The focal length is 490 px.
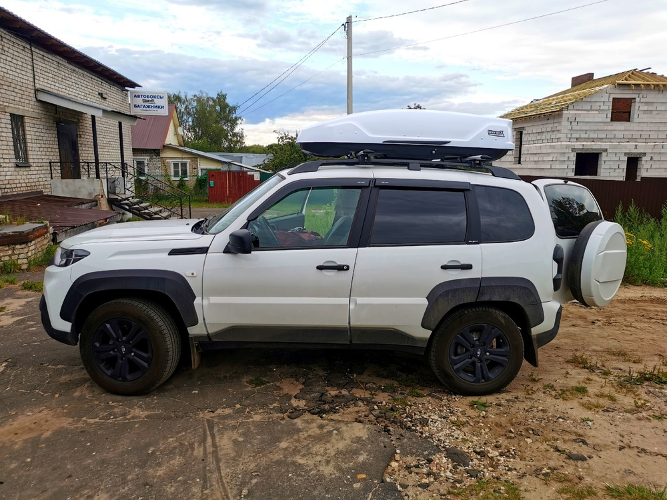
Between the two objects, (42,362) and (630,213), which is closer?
(42,362)

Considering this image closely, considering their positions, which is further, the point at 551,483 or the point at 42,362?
the point at 42,362

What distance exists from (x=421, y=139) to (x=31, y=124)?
15218mm

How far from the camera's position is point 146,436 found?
3430 mm

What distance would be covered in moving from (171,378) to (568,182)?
14.1ft

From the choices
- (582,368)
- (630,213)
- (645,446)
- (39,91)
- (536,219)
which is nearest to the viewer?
(645,446)

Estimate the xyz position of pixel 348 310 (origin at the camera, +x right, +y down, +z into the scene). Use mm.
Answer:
(119, 477, 3869)

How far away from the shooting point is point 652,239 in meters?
10.0

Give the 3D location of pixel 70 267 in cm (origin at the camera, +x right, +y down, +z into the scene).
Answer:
(-208, 13, 387)

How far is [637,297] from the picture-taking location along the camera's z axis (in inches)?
295

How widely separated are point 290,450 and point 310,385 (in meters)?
0.97

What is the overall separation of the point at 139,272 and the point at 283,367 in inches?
63.2

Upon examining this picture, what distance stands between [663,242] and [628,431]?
741 cm

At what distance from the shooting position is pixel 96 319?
3.87m

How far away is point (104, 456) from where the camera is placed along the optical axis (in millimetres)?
3193

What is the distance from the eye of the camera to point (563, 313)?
655cm

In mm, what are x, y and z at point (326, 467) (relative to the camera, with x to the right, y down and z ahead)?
(-45, 1385, 3115)

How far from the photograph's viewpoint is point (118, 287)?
3.81 meters

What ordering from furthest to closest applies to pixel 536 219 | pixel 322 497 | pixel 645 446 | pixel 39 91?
pixel 39 91, pixel 536 219, pixel 645 446, pixel 322 497

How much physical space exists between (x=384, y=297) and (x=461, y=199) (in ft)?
3.37

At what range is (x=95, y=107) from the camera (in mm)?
15844

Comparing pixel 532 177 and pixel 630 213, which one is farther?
pixel 532 177

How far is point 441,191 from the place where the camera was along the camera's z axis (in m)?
4.02
